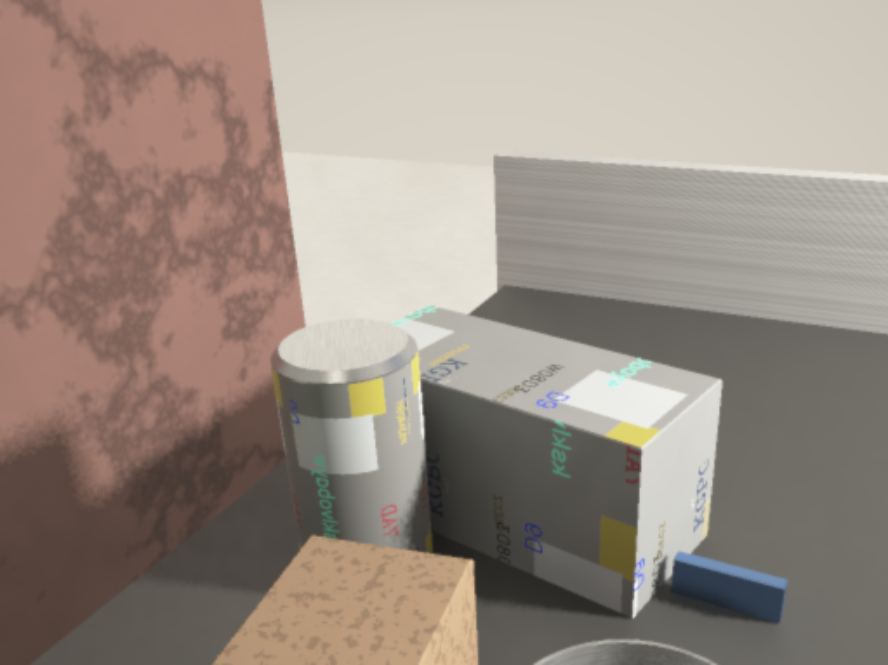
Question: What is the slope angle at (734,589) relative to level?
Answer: 90 degrees

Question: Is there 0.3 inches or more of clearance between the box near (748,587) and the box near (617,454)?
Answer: no

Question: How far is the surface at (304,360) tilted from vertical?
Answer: 88 degrees

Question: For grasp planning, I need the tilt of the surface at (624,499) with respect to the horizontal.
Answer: 90 degrees

